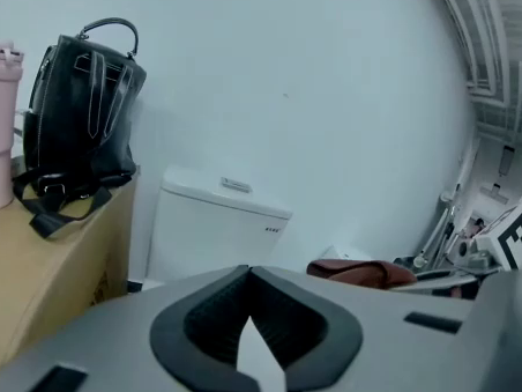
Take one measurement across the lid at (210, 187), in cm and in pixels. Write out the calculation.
Real size ≈ 32.3 cm
Edges: (164, 176), (284, 205)
Apparent size = √((284 − 164)² + (205 − 176)²) = 123 px
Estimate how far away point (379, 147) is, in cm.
77.6
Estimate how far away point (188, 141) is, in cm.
53.5
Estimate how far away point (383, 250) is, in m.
1.17
